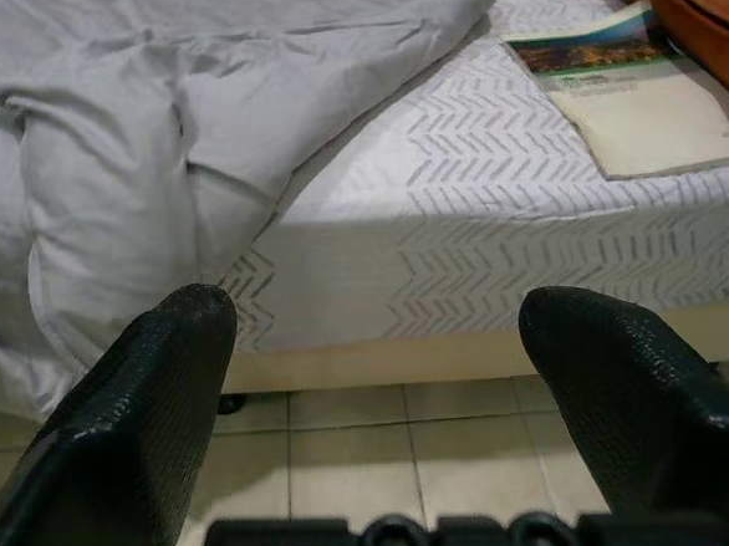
<question>what depth is the bare patterned mattress @ (474, 210) at
Roughly is fine.</question>
<answer>47 cm</answer>
<question>Looking from the camera, how much further away is the surface at (576, 504) than the surface at (177, 218)? Roughly is fine.</question>
<answer>33 cm</answer>
<question>what's the real distance the surface at (372, 78) to the bare patterned mattress @ (474, 210)
Roughly is fine.</question>
<answer>17 cm</answer>
<question>how far is the surface at (576, 504) from the surface at (683, 87) in real life
Roughly is fine.</question>
<answer>57 cm</answer>
<question>Camera distance of the surface at (161, 142)? Roughly is fine.</question>
<answer>40 cm</answer>
